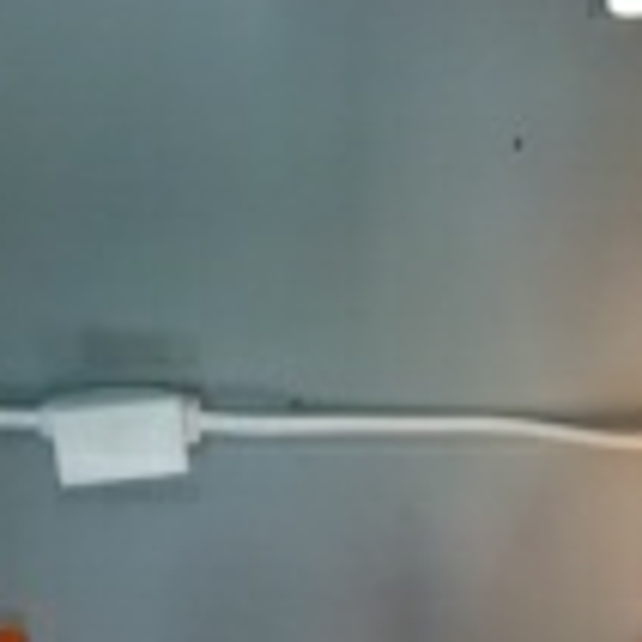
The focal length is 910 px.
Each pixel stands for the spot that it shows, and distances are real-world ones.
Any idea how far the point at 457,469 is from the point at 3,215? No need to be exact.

19cm

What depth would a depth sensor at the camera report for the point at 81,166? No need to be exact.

32cm

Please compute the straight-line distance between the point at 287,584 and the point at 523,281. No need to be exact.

16cm

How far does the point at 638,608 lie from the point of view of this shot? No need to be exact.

37cm

